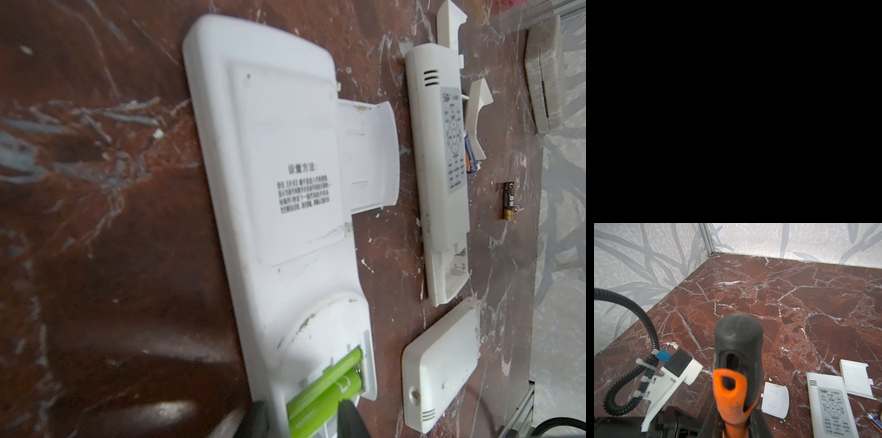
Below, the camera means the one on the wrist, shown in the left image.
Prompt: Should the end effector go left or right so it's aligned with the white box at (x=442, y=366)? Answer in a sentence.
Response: The side of the gripper that the white box at (x=442, y=366) is on is the right.

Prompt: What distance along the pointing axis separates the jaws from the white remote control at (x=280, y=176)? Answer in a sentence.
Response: Projected onto the approach axis, the distance from the fingertips to the white remote control at (x=280, y=176) comes to 2.9 cm.

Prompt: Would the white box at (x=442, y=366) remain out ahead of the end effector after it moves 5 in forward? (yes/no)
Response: No

